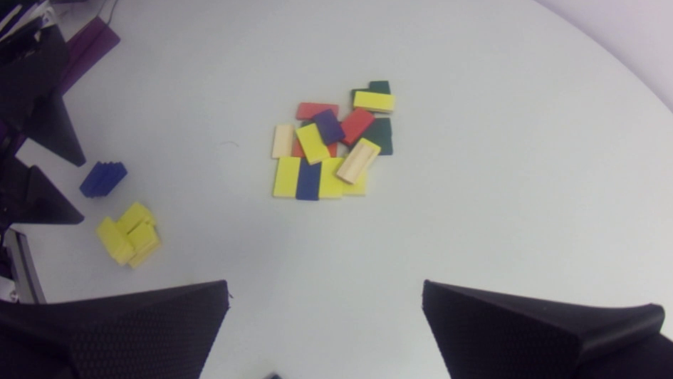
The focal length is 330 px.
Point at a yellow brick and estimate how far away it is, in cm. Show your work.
Position in the image: (374, 101)
Edge pixels: (354, 99), (394, 104)
Apparent size = √((394 - 354)² + (104 - 99)²) = 40 px
Actual size ≈ 4.2 cm
Depth = focal length · actual size / apparent size = 330 · 4.2 / 40 = 34.6 cm
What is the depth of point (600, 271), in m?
0.240
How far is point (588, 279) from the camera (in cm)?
24.0
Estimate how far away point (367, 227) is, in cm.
28.4
